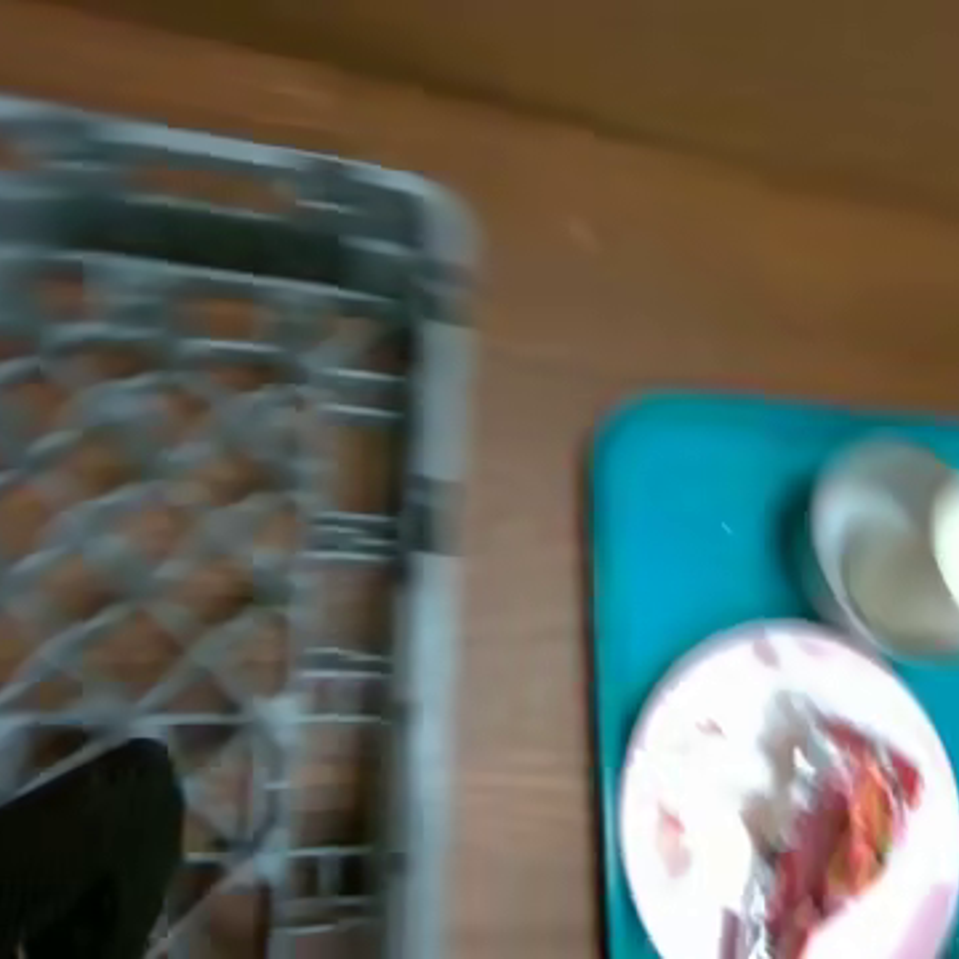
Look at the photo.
For the fingers to line up with the grey rack at (105, 334), the hand should shift 8.7 in to the left.
The arm's lateral step to align the jaws with the teal tray at (704, 467) is 2.4 in to the right.
Looking down the gripper's axis, the fingertips are behind the teal tray at (704, 467) by 14.6 in.
